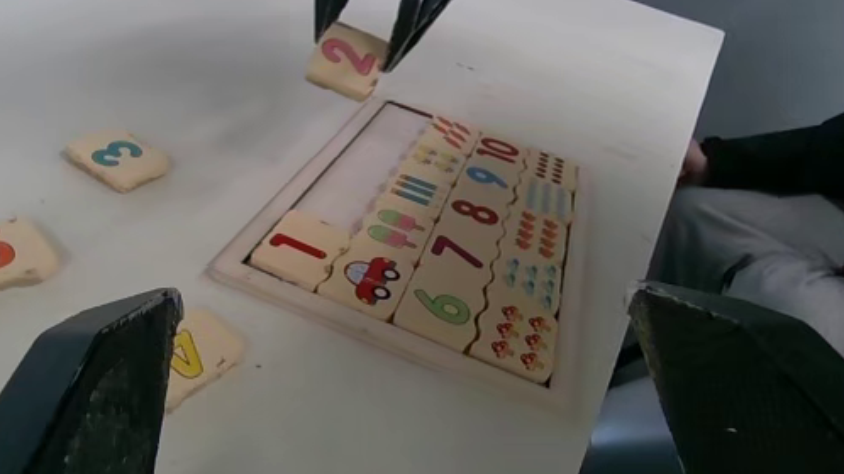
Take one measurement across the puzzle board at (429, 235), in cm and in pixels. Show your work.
Actual size ≈ 12.9 cm
Endpoints: (290, 181), (578, 293)
Apparent size = √((578 - 290)² + (293 - 181)²) = 309 px
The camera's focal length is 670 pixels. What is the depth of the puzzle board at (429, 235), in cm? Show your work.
Depth = focal length · actual size / apparent size = 670 · 12.9 / 309 = 28.0 cm
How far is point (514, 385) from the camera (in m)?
0.221
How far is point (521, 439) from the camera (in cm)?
20.5
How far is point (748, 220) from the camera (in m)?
1.036
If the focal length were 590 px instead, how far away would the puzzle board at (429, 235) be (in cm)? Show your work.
Depth = focal length · actual size / apparent size = 590 · 12.9 / 309 = 24.6 cm
